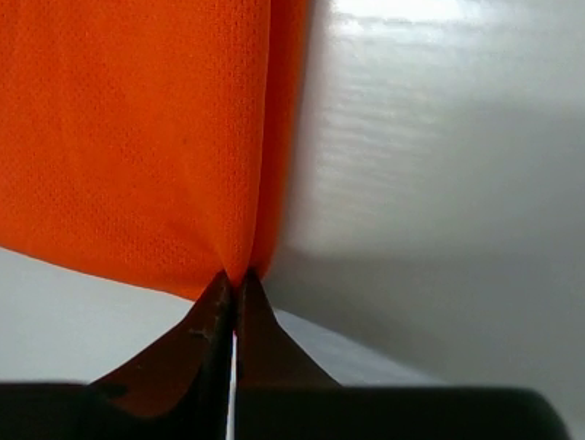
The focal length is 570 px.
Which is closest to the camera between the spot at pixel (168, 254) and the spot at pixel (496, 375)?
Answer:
the spot at pixel (496, 375)
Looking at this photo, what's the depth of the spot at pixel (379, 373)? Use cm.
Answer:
14.4 cm
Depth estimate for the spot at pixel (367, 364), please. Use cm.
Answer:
14.4 cm
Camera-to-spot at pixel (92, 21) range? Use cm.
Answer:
13.3 cm
